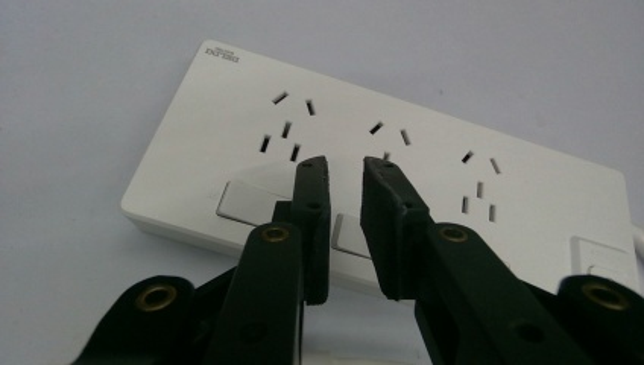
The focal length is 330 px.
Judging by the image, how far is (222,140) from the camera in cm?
13.2

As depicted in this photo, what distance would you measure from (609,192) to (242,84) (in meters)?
0.179

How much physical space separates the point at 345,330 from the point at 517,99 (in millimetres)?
170

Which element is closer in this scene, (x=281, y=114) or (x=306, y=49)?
(x=281, y=114)

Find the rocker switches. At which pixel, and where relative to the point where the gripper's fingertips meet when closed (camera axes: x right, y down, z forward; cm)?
(248, 201), offset (-3.7, 0.0, 1.0)

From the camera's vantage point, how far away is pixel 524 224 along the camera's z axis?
0.142 m

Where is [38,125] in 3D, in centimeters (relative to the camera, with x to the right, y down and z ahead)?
(-12.7, -2.6, 14.6)

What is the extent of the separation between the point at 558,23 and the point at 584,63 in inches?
1.39

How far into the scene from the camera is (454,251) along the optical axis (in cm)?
6.7

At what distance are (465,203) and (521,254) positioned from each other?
0.030 m

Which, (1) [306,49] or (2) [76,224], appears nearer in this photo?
(2) [76,224]

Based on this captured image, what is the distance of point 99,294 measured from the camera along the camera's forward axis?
12.7 centimetres

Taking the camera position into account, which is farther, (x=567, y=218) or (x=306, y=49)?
(x=306, y=49)

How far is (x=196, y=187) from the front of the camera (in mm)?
124

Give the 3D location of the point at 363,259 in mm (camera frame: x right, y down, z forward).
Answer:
(15, 28, 120)

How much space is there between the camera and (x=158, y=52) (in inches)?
6.72

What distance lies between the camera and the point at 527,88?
8.11 inches

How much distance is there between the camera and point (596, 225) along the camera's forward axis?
14.8cm
